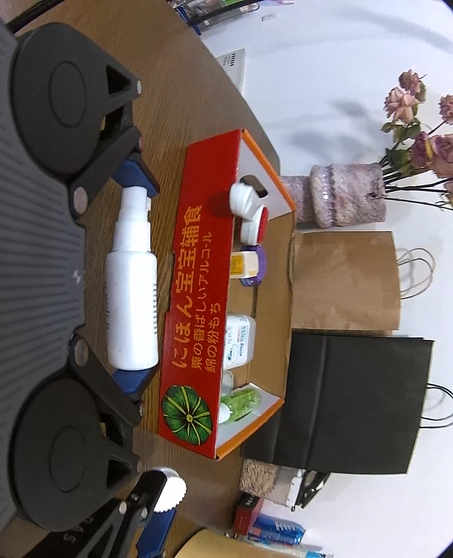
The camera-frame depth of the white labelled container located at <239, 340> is 28.9 cm.
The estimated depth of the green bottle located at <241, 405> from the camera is 27.5 cm.
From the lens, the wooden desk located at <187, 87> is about 26.6 cm away.
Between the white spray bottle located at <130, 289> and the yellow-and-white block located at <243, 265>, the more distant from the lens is the yellow-and-white block.
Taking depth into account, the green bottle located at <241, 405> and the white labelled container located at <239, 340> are 7.7 cm apart.
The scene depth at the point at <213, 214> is 22.9 cm.
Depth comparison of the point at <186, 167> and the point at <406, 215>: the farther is the point at <406, 215>.
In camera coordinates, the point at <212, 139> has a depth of 24.9 cm.
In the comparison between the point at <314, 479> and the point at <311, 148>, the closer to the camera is the point at <314, 479>.
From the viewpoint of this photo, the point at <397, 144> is 36.4 cm away.
